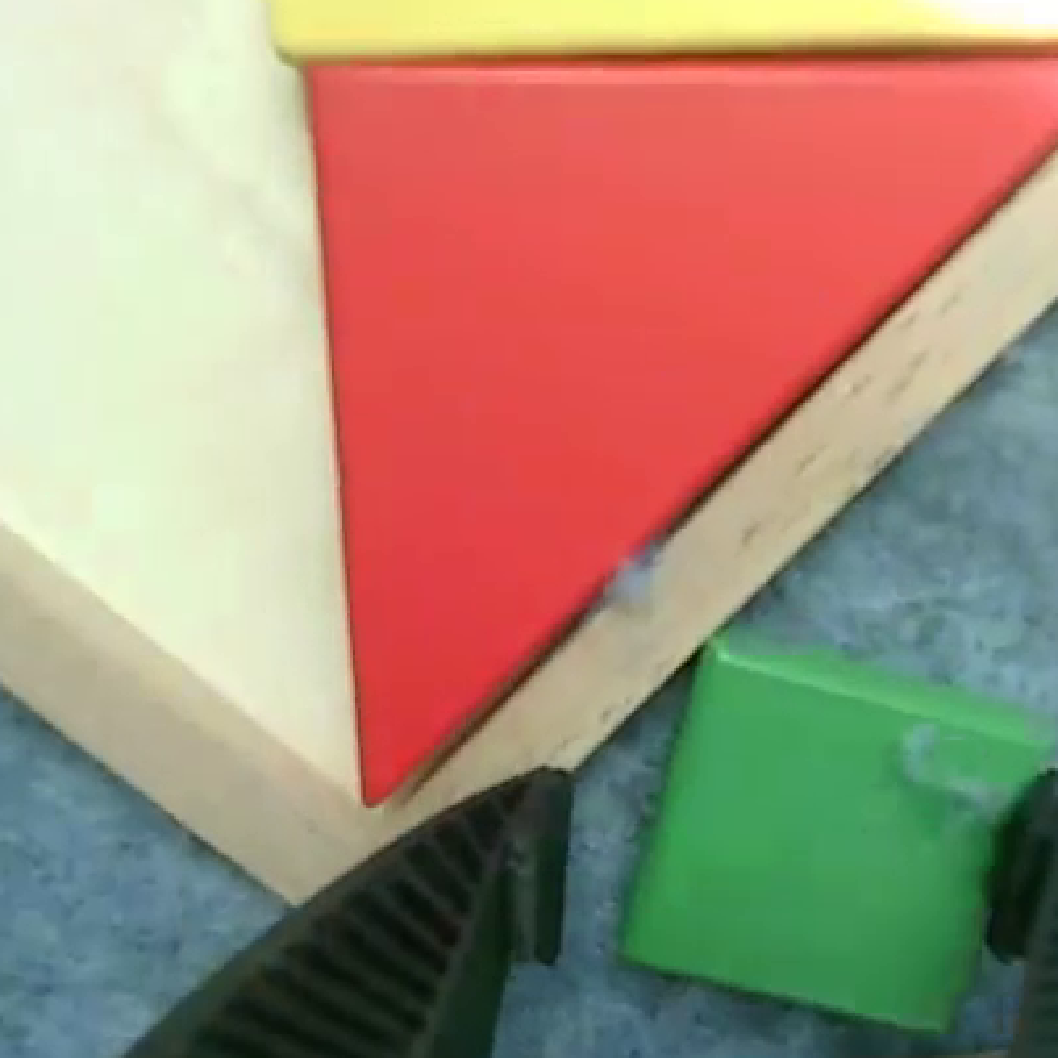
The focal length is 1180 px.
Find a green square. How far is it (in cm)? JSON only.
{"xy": [827, 822], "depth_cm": 11.4}
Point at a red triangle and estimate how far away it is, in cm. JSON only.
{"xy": [554, 335], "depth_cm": 10.0}
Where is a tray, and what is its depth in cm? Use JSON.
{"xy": [1, 335], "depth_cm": 10.9}
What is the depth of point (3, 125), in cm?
10.3
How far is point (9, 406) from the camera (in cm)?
11.1
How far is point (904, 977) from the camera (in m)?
0.118
